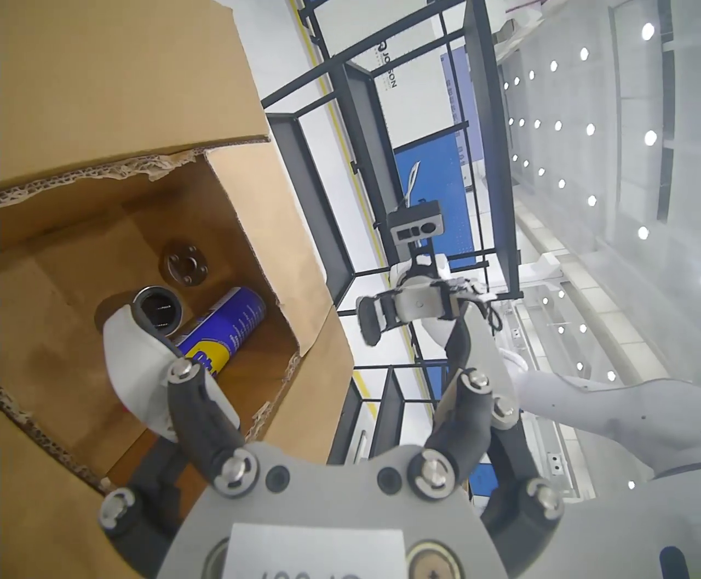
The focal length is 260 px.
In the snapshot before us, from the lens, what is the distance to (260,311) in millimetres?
383

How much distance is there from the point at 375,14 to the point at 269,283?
3031mm

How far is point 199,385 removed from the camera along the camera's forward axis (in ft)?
0.237

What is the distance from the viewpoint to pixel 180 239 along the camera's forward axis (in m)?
0.346

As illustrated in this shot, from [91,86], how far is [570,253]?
6.459 meters

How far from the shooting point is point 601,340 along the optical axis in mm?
4058

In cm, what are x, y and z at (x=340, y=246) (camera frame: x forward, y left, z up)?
(133.4, -3.1, 24.3)

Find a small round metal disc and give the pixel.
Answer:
(185, 266)

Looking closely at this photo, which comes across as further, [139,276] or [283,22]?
[283,22]

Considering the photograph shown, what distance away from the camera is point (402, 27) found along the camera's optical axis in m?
0.570

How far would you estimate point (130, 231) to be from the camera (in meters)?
0.292

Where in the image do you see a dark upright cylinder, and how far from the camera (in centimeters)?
[158,311], 26.6 centimeters

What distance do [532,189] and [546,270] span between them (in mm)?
1568

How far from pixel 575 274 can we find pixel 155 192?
621.4cm

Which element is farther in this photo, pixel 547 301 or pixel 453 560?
pixel 547 301

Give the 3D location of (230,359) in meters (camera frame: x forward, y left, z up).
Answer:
(0.334, 0.134, -0.084)

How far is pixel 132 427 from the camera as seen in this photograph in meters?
0.266

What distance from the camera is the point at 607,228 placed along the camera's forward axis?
417.0 cm

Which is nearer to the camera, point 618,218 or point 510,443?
point 510,443
